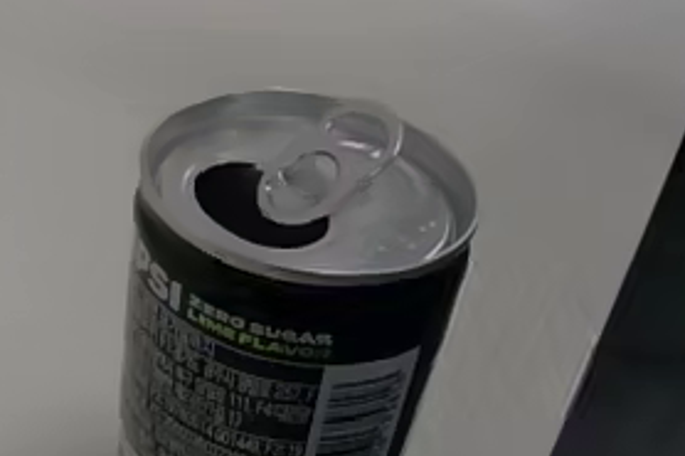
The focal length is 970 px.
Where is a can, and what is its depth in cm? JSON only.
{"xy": [289, 301], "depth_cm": 13.2}
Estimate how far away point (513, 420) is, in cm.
25.9
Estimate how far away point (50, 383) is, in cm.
25.1
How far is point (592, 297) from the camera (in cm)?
30.9
